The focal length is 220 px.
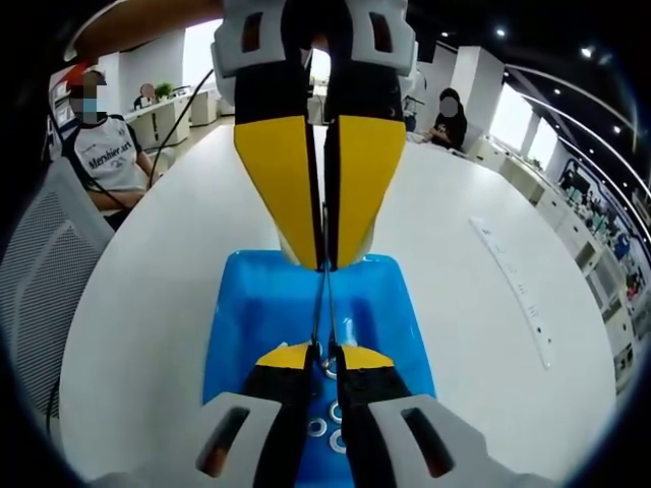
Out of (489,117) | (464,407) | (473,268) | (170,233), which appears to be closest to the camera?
(464,407)

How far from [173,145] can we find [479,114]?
518.8 cm

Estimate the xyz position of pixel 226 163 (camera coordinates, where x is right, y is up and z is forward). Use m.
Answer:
(-0.192, 0.160, 0.350)

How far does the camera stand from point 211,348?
0.300 ft

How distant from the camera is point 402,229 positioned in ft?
0.899

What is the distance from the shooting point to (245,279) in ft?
0.482

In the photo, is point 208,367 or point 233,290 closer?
point 208,367

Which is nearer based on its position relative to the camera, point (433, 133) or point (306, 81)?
point (306, 81)

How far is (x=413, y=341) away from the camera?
0.375ft

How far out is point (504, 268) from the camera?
0.250m

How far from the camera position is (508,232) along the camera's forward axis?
336mm

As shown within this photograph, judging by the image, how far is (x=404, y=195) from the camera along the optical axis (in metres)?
0.344

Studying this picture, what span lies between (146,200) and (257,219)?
0.209m

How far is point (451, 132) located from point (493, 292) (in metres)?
2.082

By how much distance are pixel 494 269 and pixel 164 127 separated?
12.104 ft

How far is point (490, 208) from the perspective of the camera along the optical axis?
1.300 feet

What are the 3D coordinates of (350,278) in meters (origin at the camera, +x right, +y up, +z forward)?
(0.017, -0.023, 0.166)

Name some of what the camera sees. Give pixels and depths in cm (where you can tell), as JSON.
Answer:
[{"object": "blue container", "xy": [245, 306], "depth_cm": 15.7}, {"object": "tweezers", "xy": [331, 300]}]
